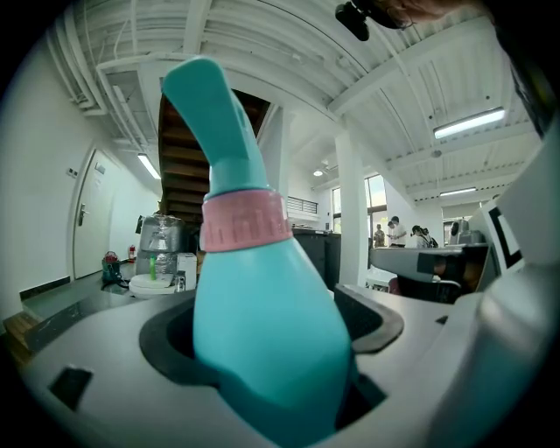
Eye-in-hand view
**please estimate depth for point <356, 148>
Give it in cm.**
143 cm

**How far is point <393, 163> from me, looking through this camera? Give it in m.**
2.16 m

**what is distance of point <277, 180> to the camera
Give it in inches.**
44 in

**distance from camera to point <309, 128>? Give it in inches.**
162 in

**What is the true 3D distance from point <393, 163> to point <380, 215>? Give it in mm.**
3797 mm

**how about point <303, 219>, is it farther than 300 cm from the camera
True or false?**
True

